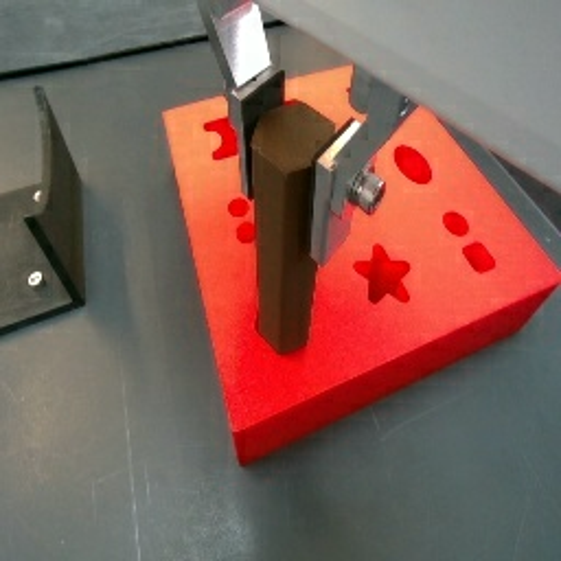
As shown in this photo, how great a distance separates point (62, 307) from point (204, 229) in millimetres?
124

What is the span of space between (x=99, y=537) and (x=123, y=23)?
44.1 cm

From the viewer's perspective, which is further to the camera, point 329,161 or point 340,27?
point 329,161

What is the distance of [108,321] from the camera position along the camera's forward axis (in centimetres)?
26.1

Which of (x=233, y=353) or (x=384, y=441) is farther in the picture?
(x=384, y=441)

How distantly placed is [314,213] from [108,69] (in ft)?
1.361

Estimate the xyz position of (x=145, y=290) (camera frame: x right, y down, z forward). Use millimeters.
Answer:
(-103, 6, 274)

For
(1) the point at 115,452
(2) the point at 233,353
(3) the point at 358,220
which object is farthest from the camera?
(3) the point at 358,220

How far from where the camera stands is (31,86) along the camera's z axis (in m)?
0.406

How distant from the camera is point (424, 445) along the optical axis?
22.2cm

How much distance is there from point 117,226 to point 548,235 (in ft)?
1.280

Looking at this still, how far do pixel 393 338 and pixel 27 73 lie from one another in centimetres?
48.5

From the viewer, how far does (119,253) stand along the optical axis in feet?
0.956

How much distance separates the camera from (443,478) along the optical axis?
0.213 metres

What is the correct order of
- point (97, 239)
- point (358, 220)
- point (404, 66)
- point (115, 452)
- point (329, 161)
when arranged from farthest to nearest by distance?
point (97, 239)
point (358, 220)
point (115, 452)
point (329, 161)
point (404, 66)

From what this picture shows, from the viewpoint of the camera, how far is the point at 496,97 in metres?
0.061

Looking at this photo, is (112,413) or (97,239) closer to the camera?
(112,413)

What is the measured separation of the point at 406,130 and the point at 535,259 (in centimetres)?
12.4

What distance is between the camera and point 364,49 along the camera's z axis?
7.5 cm

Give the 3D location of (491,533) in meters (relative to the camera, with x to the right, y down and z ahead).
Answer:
(0.128, 0.112, 0.200)

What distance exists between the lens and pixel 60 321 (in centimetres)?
26.1

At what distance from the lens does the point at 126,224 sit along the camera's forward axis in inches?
12.07

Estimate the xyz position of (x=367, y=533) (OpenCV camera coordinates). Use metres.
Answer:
(0.054, 0.111, 0.199)
